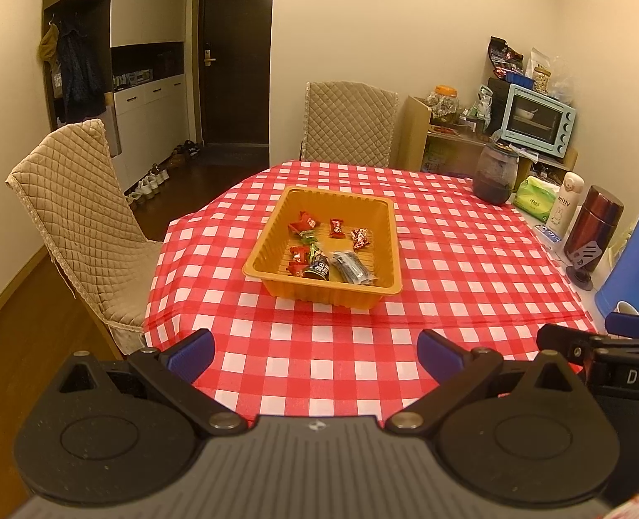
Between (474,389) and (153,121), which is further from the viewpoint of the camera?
(153,121)

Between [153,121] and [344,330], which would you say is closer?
[344,330]

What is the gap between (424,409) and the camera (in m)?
0.064

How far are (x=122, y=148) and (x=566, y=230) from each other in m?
2.645

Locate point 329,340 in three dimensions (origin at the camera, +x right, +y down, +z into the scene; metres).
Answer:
(0.013, 0.107, 0.402)

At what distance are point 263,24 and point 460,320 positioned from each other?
3206 mm

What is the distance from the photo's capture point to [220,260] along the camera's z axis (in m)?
0.518

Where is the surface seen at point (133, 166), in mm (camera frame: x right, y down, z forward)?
(-1516, -752, 2124)

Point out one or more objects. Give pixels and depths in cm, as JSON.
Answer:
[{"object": "orange plastic tray", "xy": [382, 213], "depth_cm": 59.1}]

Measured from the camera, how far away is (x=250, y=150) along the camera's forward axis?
310.1cm

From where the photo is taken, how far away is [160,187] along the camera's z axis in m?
2.356

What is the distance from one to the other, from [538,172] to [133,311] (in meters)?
1.872

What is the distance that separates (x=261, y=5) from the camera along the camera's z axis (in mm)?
2263

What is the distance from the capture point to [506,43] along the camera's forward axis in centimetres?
114.7

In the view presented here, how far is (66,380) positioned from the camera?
0.063 m

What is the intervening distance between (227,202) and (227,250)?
18.4 cm

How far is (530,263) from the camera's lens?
567 millimetres

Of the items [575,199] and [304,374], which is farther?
[575,199]
